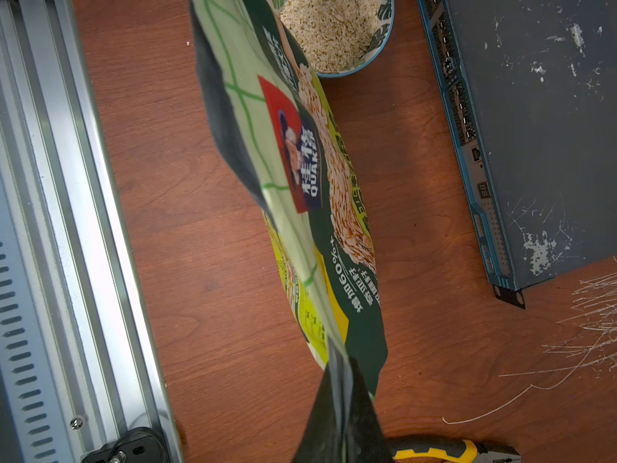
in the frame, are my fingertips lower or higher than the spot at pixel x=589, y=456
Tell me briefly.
In the frame, the fingertips appear higher than the spot at pixel x=589, y=456.
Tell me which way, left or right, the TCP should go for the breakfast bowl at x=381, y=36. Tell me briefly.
Right!
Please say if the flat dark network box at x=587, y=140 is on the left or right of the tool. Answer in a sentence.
It's right for the flat dark network box at x=587, y=140.
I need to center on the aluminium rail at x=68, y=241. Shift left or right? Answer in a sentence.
It's left for the aluminium rail at x=68, y=241.
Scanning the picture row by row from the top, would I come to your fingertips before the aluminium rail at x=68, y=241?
No.
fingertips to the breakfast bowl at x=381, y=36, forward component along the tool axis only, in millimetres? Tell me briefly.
224 mm in the pointing direction.
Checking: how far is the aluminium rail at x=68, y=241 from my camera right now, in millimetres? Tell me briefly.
Depth: 251 mm.
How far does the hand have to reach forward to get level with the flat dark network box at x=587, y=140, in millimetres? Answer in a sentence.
I'd say 219 mm.
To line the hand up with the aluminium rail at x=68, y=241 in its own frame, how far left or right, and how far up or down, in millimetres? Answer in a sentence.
To line the gripper up with the aluminium rail at x=68, y=241 in its own frame, it should move 270 mm left and 36 mm down.
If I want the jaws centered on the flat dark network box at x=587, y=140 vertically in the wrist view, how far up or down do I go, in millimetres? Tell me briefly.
Roughly 43 mm up.
